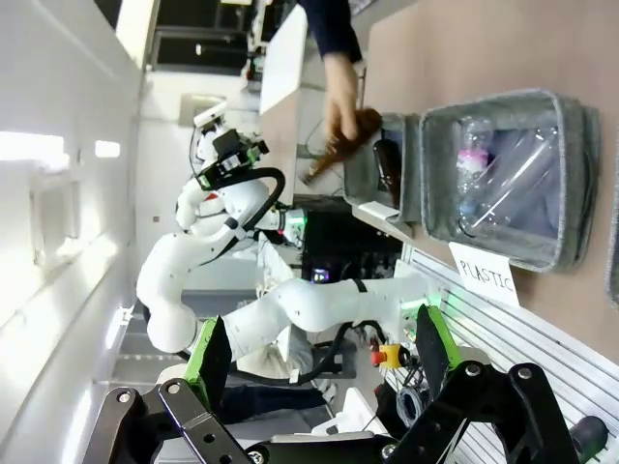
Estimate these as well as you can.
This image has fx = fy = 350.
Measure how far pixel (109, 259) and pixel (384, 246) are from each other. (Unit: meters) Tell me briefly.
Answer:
It comes to 3.25m.
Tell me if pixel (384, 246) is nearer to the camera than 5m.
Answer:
yep
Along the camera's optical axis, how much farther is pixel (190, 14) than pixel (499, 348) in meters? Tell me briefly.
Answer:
Around 4.09m deeper.
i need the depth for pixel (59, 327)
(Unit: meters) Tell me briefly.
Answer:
2.26m or so.
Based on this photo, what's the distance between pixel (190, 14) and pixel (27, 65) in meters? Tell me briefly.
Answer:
Straight line: 4.08m.
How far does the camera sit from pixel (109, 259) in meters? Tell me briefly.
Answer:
Approximately 3.71m.
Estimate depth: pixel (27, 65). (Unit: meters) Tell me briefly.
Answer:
1.58m from the camera.
